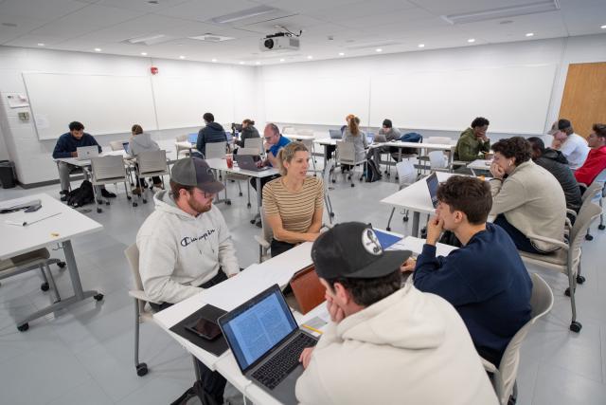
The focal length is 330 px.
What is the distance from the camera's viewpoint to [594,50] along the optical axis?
22.2ft

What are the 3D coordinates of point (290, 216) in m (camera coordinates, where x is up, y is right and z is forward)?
(-0.11, -0.10, 2.57)

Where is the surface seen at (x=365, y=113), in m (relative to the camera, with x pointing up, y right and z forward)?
(2.70, 1.91, 10.14)

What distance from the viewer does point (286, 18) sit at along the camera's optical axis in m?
4.71

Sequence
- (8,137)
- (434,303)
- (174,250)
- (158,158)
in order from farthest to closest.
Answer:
(8,137), (158,158), (174,250), (434,303)

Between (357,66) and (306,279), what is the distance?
9673 millimetres

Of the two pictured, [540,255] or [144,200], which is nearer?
[540,255]

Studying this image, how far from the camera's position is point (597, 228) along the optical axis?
4.46 meters

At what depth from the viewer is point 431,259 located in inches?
63.4

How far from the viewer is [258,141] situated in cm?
696

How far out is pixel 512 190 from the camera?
259 cm

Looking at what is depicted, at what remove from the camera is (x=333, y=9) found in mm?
4238

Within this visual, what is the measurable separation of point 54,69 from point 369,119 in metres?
8.02

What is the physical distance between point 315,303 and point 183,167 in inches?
41.1

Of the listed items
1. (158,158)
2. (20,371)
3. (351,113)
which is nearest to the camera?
(20,371)

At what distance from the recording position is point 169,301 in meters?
1.80

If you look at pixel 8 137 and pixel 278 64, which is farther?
pixel 278 64

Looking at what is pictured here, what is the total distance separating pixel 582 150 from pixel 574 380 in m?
4.42

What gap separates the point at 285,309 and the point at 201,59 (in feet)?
31.7

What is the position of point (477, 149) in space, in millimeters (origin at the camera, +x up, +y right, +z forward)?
(864, 2847, 5445)

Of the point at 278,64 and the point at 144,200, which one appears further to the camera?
the point at 278,64

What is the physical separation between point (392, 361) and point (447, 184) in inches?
43.7

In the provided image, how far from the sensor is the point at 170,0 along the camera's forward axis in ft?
12.0
